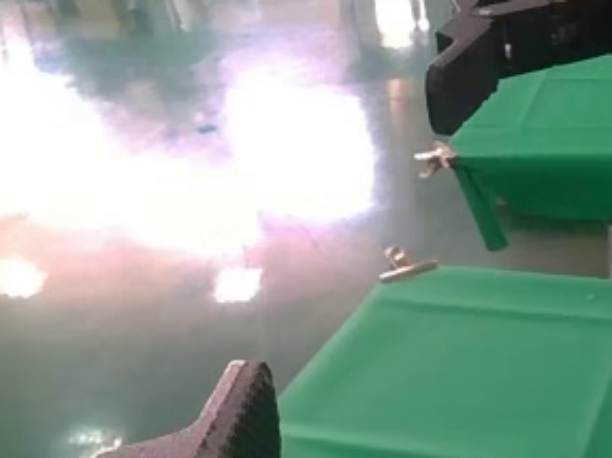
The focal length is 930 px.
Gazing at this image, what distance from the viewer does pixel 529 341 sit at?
1.005m

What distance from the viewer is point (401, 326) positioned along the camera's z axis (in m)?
1.055

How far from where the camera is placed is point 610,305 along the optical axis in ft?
3.462

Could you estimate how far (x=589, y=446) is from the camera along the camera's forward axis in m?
0.840

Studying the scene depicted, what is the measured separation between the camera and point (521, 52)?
0.311 meters
